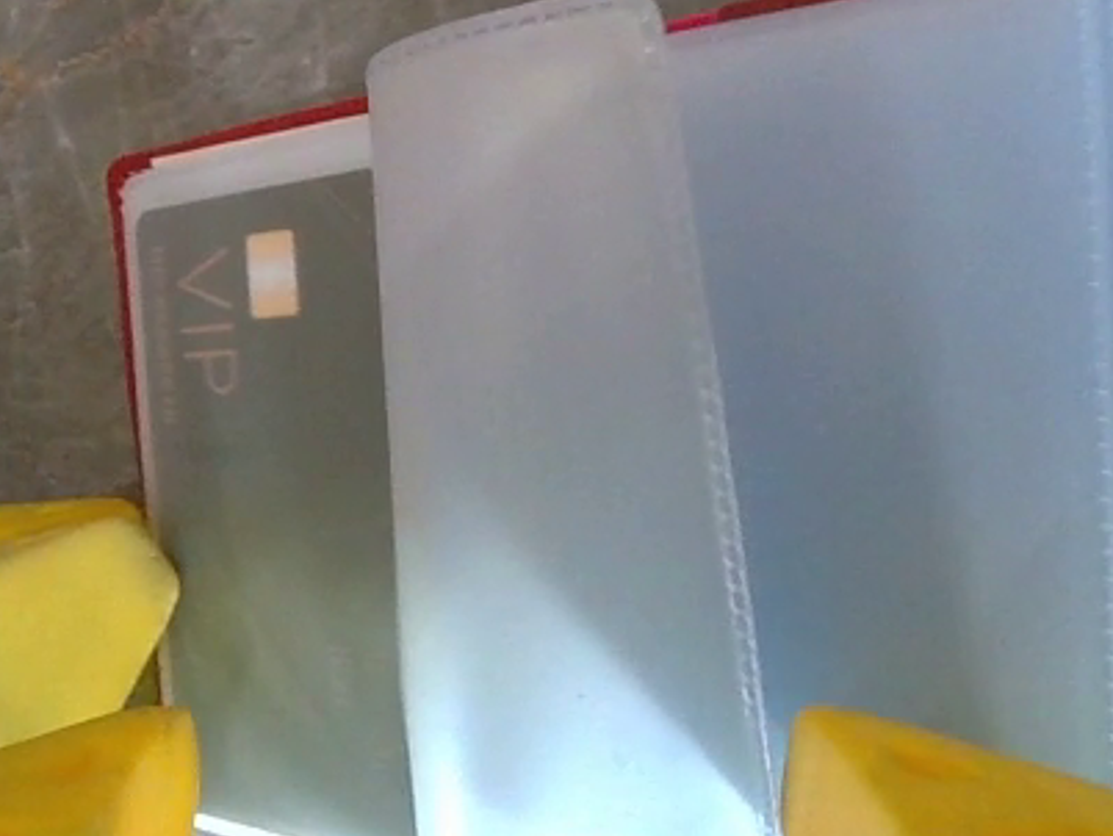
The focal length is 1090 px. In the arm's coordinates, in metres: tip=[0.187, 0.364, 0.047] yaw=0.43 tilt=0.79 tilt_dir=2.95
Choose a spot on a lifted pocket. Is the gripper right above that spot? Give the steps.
Lifted pocket: pixel (549, 502)
Going straight down, the gripper lands at: (530, 743)
Gap right in the picture ≈ 0.003 m
Gap up in the picture ≈ 0.023 m
Picture right, in the arm's axes = (cos(yaw), sin(yaw)) = (cos(0.43), sin(0.43)) = (0.909, 0.417)
Picture up, in the arm's axes = (-sin(yaw), cos(yaw)) = (-0.417, 0.909)
Move = gap right · picture right + gap up · picture up = 0.003 · (0.909, 0.417) + 0.023 · (-0.417, 0.909) = (-0.007, 0.022) m
New position = tip + move = (0.187, 0.364) + (-0.007, 0.022) = (0.180, 0.386) m
Distance to move = √((-0.007)² + 0.022²) = 0.023 m
Lined up (within 0.02 m)? 0.023 ≥ 0.02, so no
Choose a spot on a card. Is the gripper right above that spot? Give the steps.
Card: pixel (289, 532)
Going straight down, the gripper lands at: (530, 743)
Gap right in the picture ≈ -0.050 m
Gap up in the picture ≈ 0.011 m
Picture right, in the arm's axes = (cos(yaw), sin(yaw)) = (cos(0.43), sin(0.43)) = (0.909, 0.417)
Picture up, in the arm's axes = (-sin(yaw), cos(yaw)) = (-0.417, 0.909)
Move = gap right · picture right + gap up · picture up = -0.050 · (0.909, 0.417) + 0.011 · (-0.417, 0.909) = (-0.050, -0.011) m
New position = tip + move = (0.187, 0.364) + (-0.050, -0.011) = (0.137, 0.353) m
Distance to move = √((-0.050)² + (-0.011)²) = 0.051 m
Lined up (within 0.02 m)? 0.051 ≥ 0.02, so no
